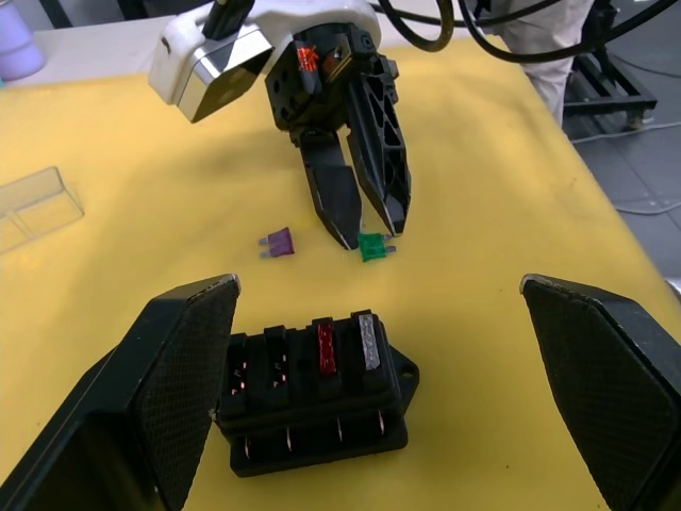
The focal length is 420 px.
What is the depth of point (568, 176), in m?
0.238
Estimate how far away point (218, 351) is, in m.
0.089
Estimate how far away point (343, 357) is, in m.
0.149
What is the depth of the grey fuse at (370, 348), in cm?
15.6
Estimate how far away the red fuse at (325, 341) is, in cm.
15.6
